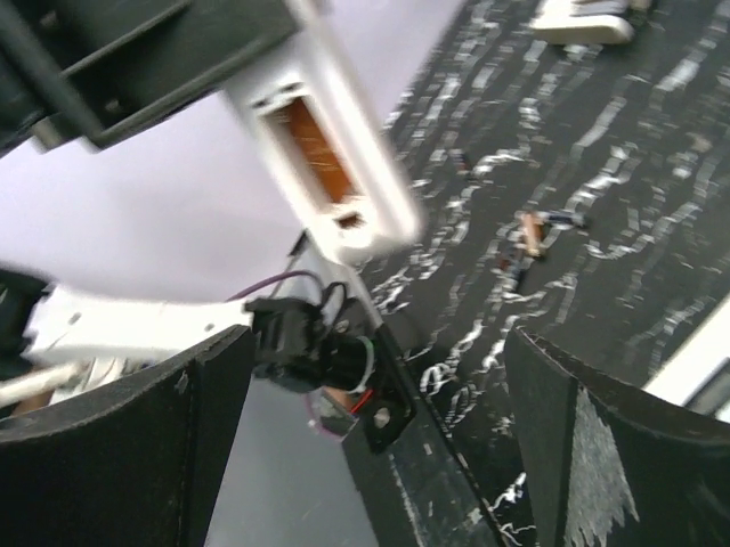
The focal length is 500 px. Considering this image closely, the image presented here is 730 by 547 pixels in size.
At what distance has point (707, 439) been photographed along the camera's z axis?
58mm

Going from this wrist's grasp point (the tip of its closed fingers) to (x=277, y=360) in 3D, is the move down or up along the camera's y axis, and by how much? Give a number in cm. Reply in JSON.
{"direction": "down", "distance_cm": 6.1}

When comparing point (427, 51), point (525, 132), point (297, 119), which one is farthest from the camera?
point (427, 51)

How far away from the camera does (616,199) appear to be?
0.371 metres

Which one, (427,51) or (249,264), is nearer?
(427,51)

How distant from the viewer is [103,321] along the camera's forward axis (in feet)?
1.530

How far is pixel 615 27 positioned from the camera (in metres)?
0.401

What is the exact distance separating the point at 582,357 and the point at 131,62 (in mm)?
327

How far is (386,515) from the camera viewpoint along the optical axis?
466 mm

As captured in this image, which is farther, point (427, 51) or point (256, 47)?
point (427, 51)

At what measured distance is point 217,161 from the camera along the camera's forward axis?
710mm

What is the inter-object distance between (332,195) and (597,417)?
5.91 inches

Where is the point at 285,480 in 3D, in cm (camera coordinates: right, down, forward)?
(-10.0, 26.3, 63.2)

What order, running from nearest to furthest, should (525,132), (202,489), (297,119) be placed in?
(202,489)
(297,119)
(525,132)

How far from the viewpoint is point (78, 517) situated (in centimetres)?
6.9

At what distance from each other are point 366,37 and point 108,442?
68.8 cm

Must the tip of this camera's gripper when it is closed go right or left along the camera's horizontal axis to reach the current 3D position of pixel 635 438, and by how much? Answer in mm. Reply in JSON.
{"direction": "right", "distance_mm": 33}

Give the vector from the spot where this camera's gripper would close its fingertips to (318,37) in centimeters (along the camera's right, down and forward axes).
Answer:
(-1.9, -10.1, 2.3)

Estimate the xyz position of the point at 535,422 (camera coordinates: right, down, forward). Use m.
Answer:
(0.039, 0.034, 0.110)

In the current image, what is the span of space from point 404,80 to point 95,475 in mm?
715

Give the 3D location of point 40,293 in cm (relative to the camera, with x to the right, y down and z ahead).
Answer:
(-29.5, 1.8, 47.1)

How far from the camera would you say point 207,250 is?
2.558 feet

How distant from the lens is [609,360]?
1.097 ft

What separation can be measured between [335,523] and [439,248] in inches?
12.30

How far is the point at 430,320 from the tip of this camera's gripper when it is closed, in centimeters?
36.1

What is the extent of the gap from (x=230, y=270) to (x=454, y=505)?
53.6 cm

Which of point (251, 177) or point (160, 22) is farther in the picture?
point (251, 177)
